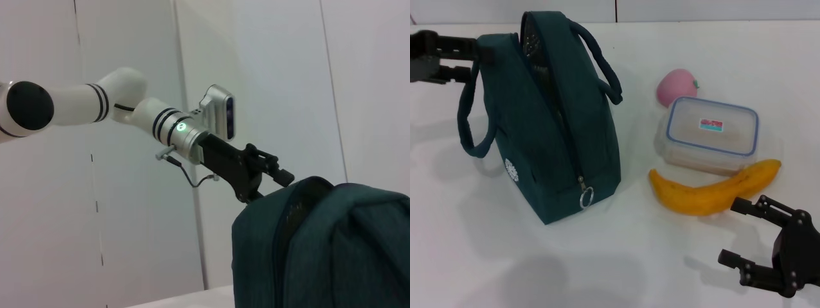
Prompt: Work out which of the spot at <221, 36> and the grey panelled wall near <121, 228> is closer to the camera.
[a] the grey panelled wall near <121, 228> [b] the spot at <221, 36>
Response: [b]

Prompt: Camera-to-spot at <128, 228> range?
[a] 0.9 m [b] 1.4 m
Response: [b]

Prompt: How far away does the spot at <128, 197> sit from the point where this was shot?
[a] 0.7 m [b] 1.4 m
Response: [b]

Prompt: How far does the spot at <189, 14> sit from the grey panelled wall near <121, 228>?
[a] 1.7 m [b] 0.8 m
Response: [b]

Prompt: What's the z-distance of the spot at <189, 14> from the camera?
[a] 0.9 m [b] 1.4 m [c] 0.5 m
Response: [b]

Prompt: Measure the spot at <128, 228> to the spot at <221, 36>, straight line.
[a] 0.7 m [b] 0.4 m [c] 0.2 m [d] 1.4 m
Response: [a]

